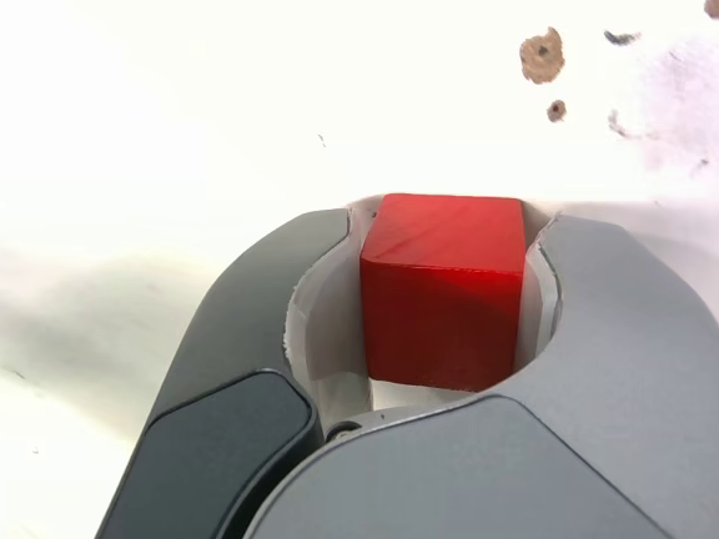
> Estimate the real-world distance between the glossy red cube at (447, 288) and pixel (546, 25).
Roughly 6.8 cm
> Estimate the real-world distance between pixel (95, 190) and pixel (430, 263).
Roughly 13.4 cm
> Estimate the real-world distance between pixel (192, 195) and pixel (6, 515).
Roughly 37.3 cm
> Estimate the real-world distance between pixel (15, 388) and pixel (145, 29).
Roughly 23.0 cm
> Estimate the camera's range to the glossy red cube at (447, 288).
Roughly 11.3 cm
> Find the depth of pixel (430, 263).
Roughly 11.2 cm
